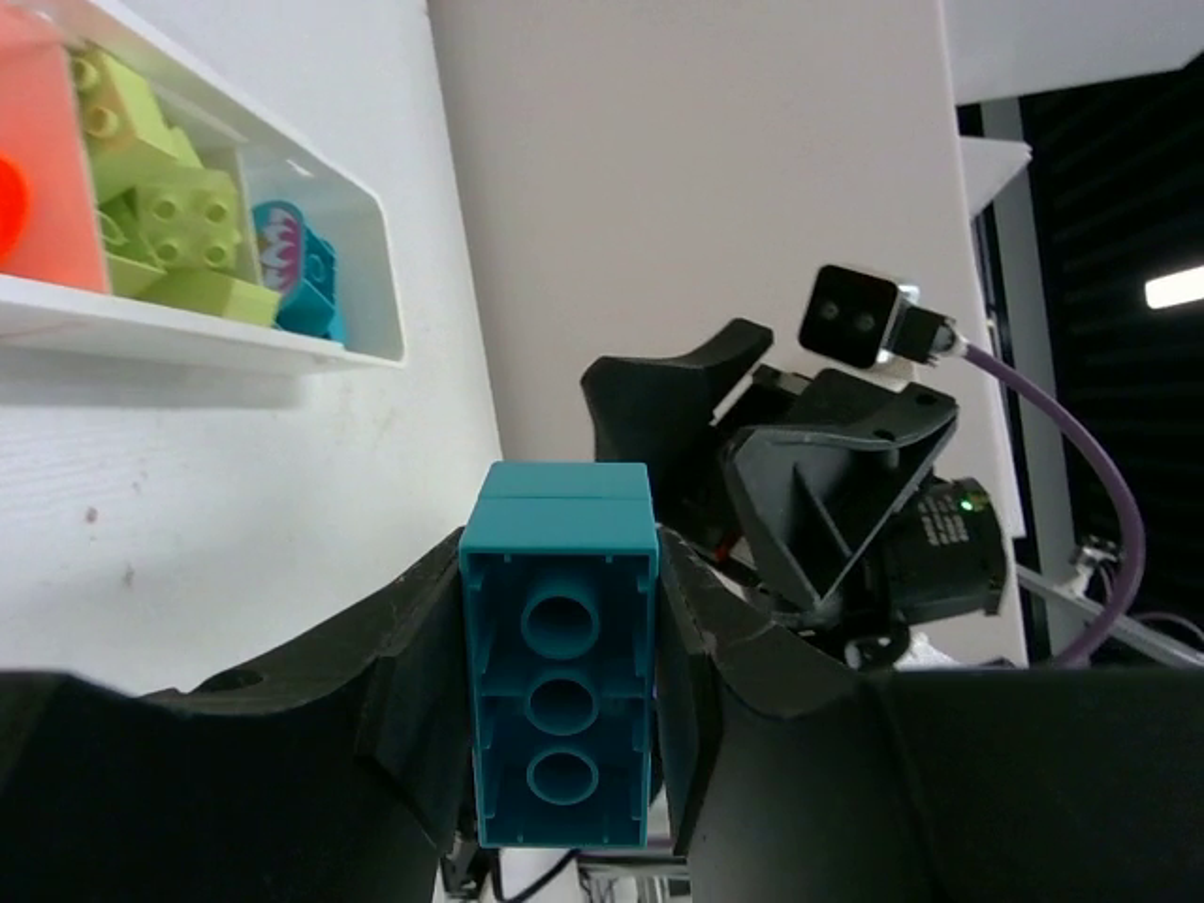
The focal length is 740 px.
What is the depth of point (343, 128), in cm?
51.3
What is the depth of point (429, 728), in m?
0.095
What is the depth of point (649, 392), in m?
0.273
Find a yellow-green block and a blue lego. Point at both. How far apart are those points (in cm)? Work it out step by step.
Yellow-green block: at (211, 292), depth: about 27.3 cm
Blue lego: at (557, 544), depth: about 11.4 cm
Gap across the image: about 15.9 cm
Depth gap = 27.3 - 11.4 = 15.9 cm
Distance = sqrt(gap across the image^2 + depth gap^2) = sqrt(15.9^2 + 15.9^2) = 22.5 cm
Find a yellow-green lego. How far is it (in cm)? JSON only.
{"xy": [126, 136], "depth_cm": 22.6}
